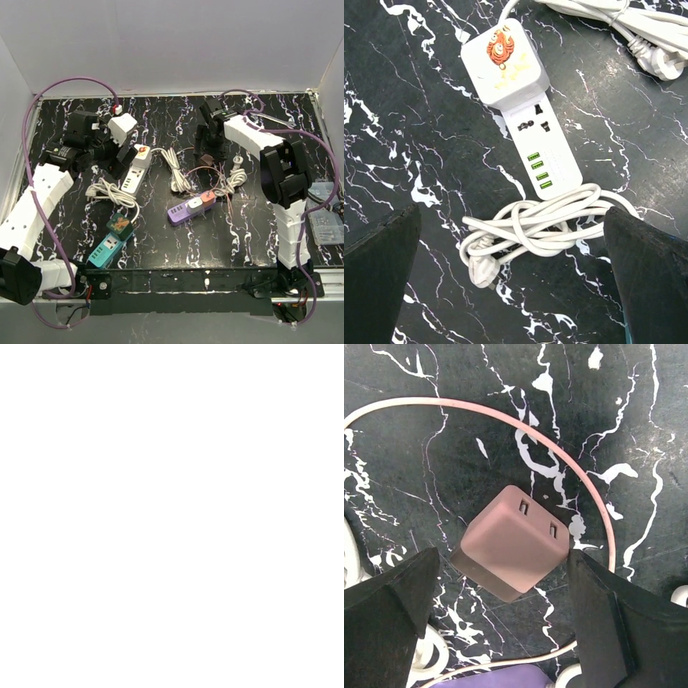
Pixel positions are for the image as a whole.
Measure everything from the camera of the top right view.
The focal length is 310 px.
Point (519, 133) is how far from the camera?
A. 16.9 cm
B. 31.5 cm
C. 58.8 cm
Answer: B.
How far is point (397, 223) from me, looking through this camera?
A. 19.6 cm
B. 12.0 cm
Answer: B.
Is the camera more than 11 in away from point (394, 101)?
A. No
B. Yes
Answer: B.
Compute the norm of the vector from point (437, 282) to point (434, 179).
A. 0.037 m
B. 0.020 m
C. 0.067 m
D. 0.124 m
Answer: D.
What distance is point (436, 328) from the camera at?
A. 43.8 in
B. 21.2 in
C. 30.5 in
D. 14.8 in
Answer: D.
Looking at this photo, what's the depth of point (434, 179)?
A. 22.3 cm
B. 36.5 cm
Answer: B.
